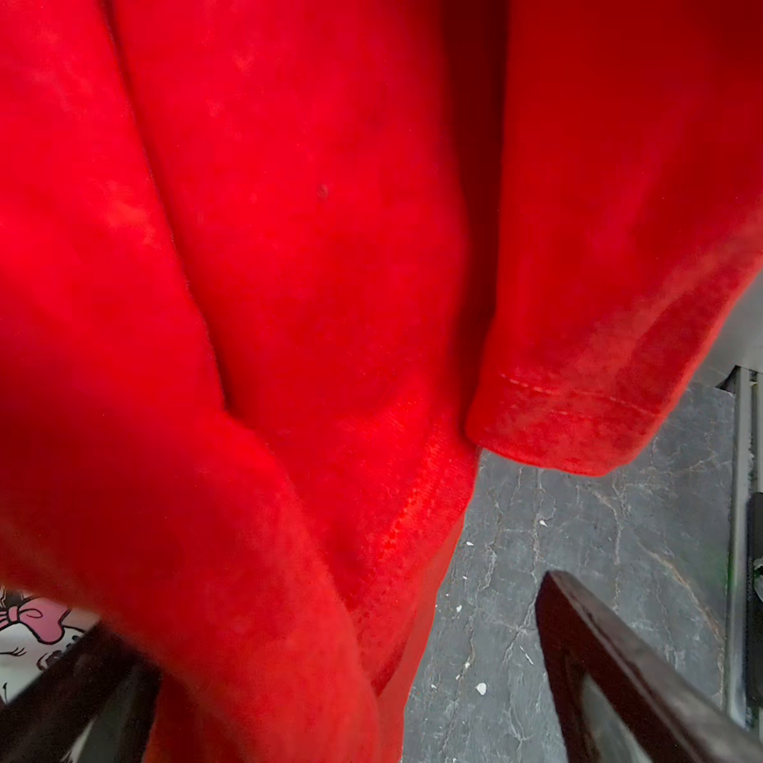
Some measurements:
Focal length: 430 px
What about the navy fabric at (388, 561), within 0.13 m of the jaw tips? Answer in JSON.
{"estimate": null}
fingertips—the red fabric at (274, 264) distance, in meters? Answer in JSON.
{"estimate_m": 0.072}
